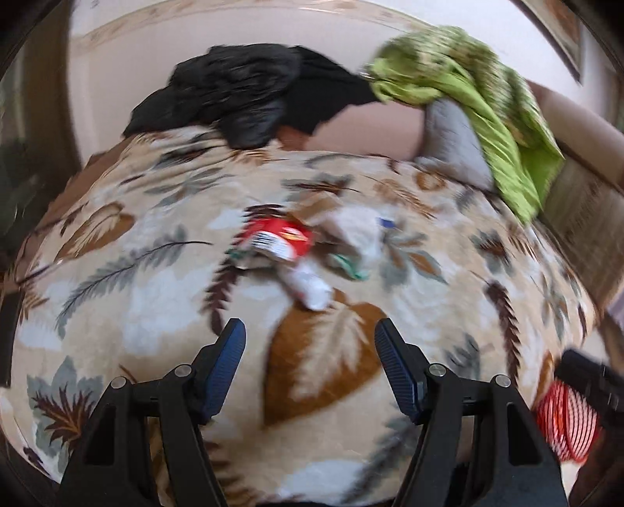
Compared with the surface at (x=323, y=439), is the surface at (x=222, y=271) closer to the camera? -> no
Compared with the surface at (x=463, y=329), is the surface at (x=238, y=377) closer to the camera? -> yes
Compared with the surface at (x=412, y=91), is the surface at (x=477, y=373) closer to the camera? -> yes
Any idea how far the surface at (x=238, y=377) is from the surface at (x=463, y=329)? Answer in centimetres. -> Approximately 25.0cm.
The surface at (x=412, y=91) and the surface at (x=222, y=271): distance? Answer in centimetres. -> approx 77.7cm
